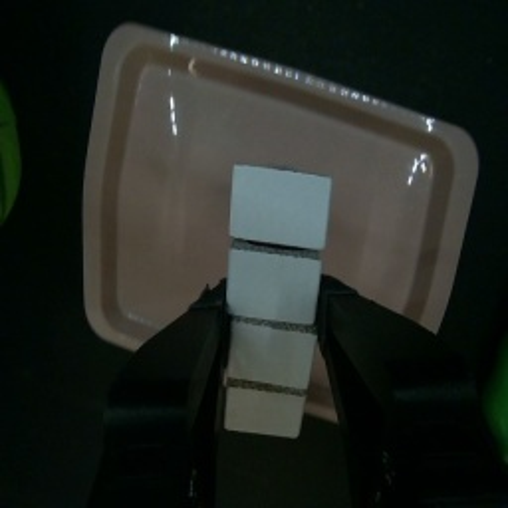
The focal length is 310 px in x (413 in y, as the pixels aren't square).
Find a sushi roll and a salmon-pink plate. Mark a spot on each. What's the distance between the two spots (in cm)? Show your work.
Sushi roll: at (276, 239), depth ~ 11.1 cm
Salmon-pink plate: at (179, 122), depth ~ 19.2 cm
Offset in the image plane ~ 7.9 cm
Depth offset = 19.2 - 11.1 = 8.1 cm
Straight-line distance = sqrt(offset in the image plane**2 + depth offset**2) = sqrt(7.9**2 + 8.1**2) = 11.3 cm
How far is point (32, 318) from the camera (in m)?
0.229
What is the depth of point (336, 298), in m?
0.111
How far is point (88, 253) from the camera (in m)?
0.205
